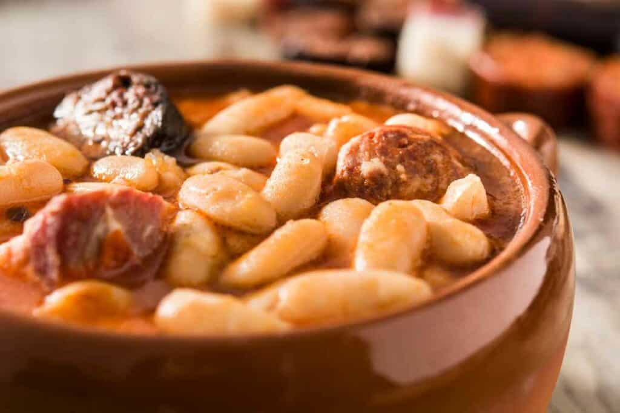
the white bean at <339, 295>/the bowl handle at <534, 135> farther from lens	bowl handle
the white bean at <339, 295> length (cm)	3.0
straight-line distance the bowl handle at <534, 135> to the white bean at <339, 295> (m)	0.080
